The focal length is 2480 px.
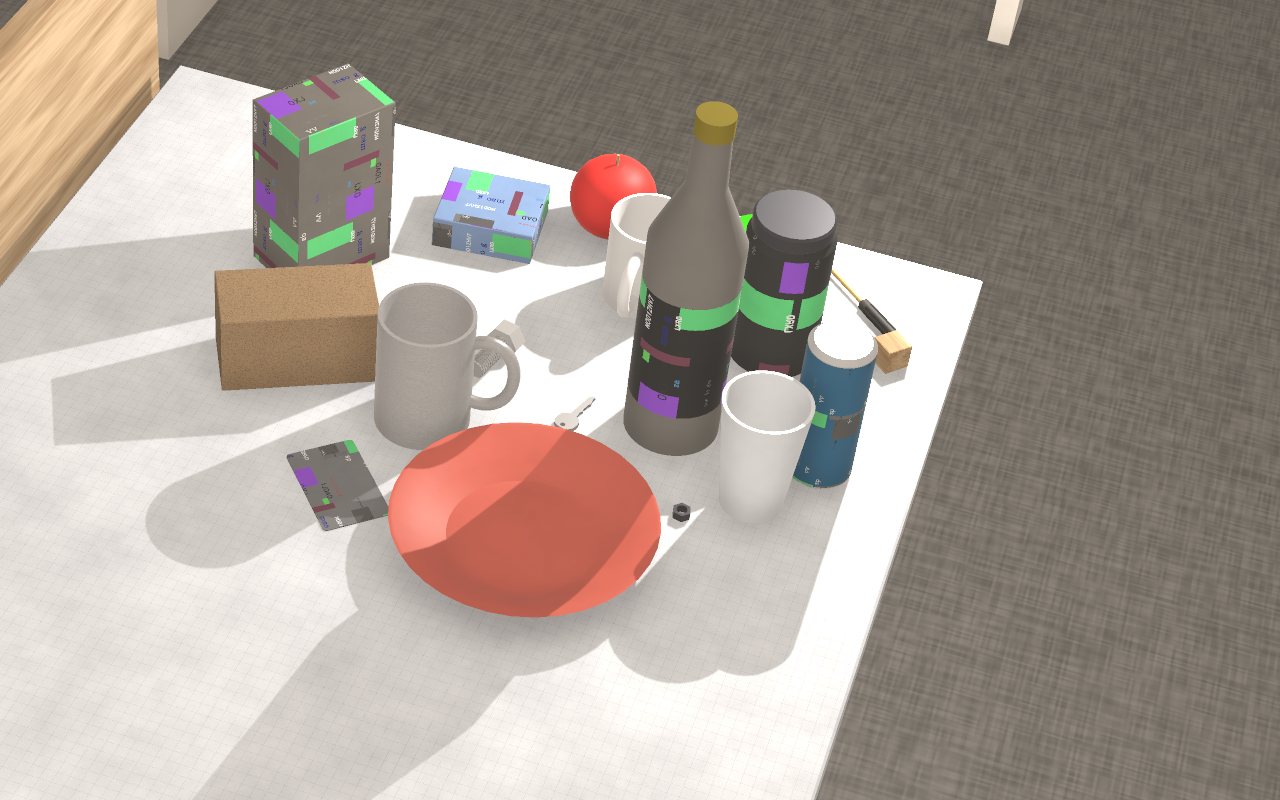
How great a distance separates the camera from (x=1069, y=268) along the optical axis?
3161 millimetres

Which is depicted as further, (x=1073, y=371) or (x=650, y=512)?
(x=1073, y=371)

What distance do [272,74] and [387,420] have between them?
1497mm

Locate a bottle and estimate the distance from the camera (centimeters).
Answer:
[689,300], 182.5 centimeters

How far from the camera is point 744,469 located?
184.2 cm

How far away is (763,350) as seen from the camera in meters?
1.984

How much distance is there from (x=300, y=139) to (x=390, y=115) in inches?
3.42

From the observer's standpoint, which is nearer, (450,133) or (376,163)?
(376,163)

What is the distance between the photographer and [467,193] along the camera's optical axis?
2100mm

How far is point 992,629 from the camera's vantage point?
2.680 meters

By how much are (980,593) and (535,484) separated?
0.959 metres

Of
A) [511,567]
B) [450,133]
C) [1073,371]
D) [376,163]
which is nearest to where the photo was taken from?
[511,567]

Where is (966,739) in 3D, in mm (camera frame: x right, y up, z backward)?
(338, -351, -2561)

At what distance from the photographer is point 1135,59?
353.4 cm

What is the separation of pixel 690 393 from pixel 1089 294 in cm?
135.3

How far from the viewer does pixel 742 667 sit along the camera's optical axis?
1.776 metres

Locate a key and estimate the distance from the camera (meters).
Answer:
(572, 417), 1.947 meters

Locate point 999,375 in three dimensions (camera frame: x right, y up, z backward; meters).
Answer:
(0.435, 0.030, -2.993)

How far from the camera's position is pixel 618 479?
1.880 m
